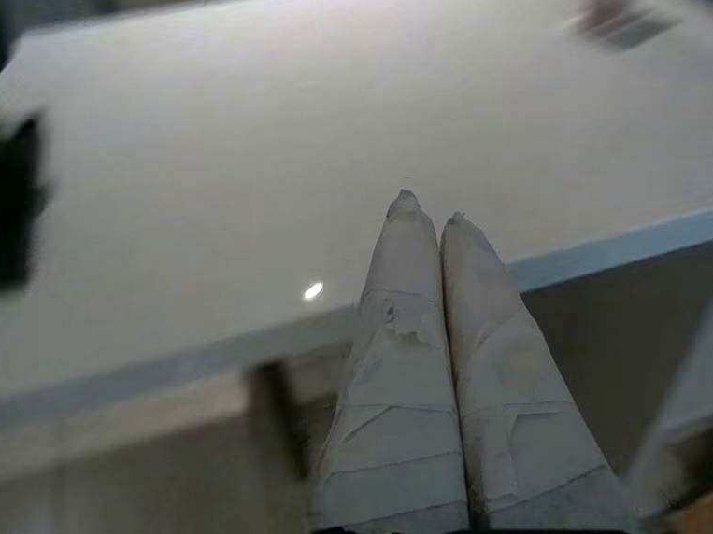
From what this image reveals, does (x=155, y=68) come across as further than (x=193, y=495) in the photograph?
No

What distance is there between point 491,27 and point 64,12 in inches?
61.46

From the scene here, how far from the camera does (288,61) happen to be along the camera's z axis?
67.5 centimetres

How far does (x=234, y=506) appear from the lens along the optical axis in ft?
4.067

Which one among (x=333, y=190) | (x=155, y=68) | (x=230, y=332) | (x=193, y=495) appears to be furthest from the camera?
(x=193, y=495)

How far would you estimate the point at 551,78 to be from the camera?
599 mm

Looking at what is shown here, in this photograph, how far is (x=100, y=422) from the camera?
4.635 ft

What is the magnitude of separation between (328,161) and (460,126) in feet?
0.421

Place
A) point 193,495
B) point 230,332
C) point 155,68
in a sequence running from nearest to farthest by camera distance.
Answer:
point 230,332 < point 155,68 < point 193,495

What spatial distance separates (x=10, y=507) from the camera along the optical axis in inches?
50.41

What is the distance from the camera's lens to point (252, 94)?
0.630 m

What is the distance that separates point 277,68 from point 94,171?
22.7 cm

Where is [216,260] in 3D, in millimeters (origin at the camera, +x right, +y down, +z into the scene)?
(-106, -4, 459)

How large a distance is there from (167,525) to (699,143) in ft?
3.860

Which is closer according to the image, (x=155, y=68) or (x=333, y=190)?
(x=333, y=190)

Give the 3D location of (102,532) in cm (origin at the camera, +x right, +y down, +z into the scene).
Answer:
(-51.7, 54.2, 122.9)

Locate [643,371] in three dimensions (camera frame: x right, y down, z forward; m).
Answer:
(0.346, 0.126, 0.703)

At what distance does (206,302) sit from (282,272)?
0.189ft

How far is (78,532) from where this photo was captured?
123.4cm

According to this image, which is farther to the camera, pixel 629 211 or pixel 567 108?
pixel 567 108

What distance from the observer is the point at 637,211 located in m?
0.455

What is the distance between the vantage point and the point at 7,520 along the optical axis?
4.139ft

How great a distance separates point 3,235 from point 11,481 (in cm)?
105.9
